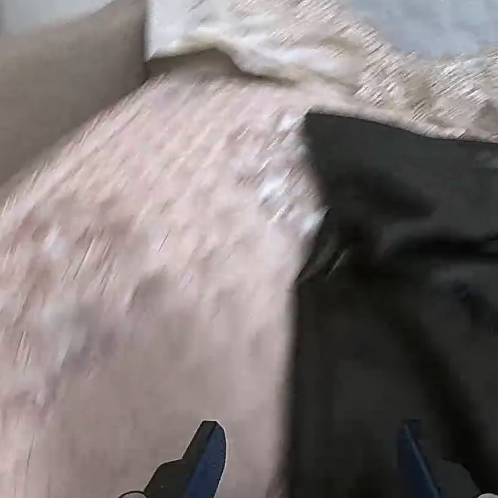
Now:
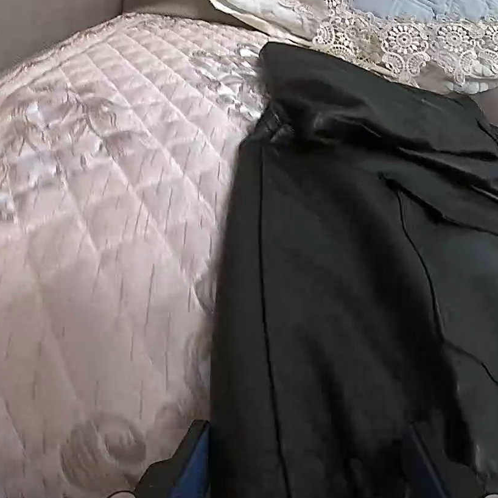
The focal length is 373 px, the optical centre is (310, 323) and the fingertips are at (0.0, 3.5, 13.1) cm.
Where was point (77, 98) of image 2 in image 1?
[101, 221]
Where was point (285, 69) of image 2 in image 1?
[333, 152]
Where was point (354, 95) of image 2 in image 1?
[421, 189]
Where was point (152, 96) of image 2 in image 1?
[184, 212]
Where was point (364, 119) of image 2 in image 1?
[439, 228]
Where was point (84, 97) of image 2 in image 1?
[109, 218]
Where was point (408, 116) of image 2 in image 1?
[476, 194]
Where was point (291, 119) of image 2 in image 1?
[354, 238]
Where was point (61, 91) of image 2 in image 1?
[82, 211]
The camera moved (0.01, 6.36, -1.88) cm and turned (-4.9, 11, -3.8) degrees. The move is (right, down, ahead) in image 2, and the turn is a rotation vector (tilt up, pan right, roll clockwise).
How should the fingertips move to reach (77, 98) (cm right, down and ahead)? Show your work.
Match in image 1: (101, 221)
Lens distortion: too large to triangulate
Depth by eye ≈ 17.8 cm
Right of the camera ≈ -15.5 cm
Down from the camera ≈ -15.0 cm
Offset = (right, down, depth) − fingertips = (-15.5, -15.0, 17.8) − (0.0, 3.5, 13.1) = (-15.5, -18.5, 4.7) cm
Between the fingers? no
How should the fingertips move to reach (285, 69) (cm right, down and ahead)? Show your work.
Match in image 1: (333, 152)
Lens distortion: too large to triangulate
Depth by eye ≈ 24.9 cm
Right of the camera ≈ -2.0 cm
Down from the camera ≈ -20.5 cm
Offset = (right, down, depth) − fingertips = (-2.0, -20.5, 24.9) − (0.0, 3.5, 13.1) = (-2.0, -24.0, 11.8) cm
Between the fingers? no
